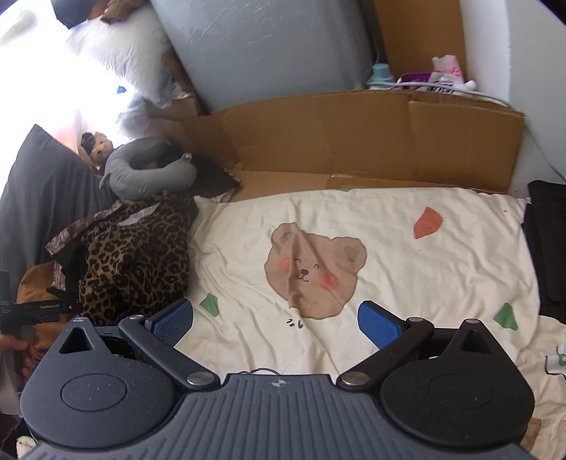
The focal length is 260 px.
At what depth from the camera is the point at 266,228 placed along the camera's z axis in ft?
1.907

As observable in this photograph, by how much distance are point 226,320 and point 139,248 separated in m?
0.214

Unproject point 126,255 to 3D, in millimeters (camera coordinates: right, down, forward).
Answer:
(-276, 30, 415)

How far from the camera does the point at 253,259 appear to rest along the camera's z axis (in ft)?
1.765

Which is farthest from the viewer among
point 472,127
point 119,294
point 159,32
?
point 159,32

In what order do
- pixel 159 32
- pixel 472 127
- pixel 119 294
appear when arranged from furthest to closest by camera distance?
pixel 159 32, pixel 119 294, pixel 472 127

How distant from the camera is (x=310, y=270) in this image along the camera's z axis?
0.477m

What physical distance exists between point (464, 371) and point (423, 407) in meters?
0.018

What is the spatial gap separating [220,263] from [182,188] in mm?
261

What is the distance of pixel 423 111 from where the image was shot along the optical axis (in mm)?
378

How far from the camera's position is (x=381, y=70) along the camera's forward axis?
1.533 feet

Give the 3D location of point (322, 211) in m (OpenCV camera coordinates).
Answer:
(0.090, -0.059, 0.560)

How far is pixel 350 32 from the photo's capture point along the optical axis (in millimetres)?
434

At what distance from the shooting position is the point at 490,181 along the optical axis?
419mm

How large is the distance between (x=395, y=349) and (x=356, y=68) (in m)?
0.615

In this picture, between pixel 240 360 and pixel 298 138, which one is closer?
pixel 240 360

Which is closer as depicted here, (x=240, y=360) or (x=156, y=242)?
(x=240, y=360)

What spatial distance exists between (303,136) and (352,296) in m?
0.397

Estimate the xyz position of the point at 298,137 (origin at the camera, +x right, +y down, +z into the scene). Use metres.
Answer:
(0.044, -0.251, 0.616)

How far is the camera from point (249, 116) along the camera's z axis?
2.048 ft

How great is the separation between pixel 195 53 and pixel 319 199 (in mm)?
506

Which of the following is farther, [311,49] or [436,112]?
[311,49]

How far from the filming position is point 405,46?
0.527 meters
